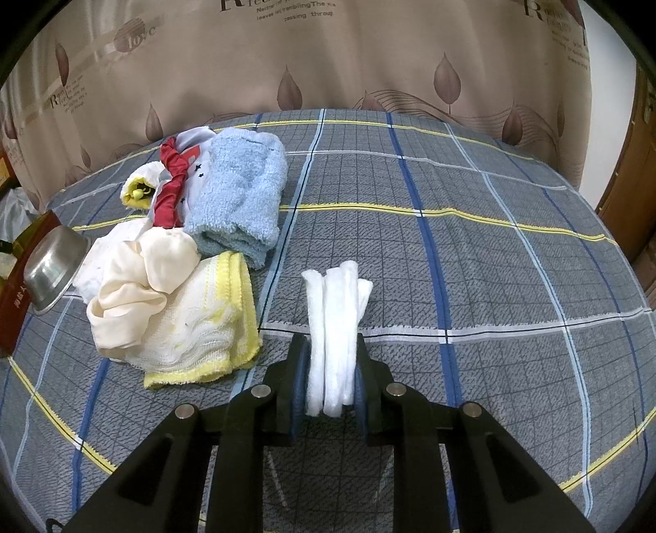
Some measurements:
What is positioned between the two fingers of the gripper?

A folded white cloth

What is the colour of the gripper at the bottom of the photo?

Black

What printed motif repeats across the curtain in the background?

The curtain is printed with brown leaf-like or bud-like shapes.

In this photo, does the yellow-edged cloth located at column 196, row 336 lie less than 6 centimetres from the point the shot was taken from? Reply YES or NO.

NO

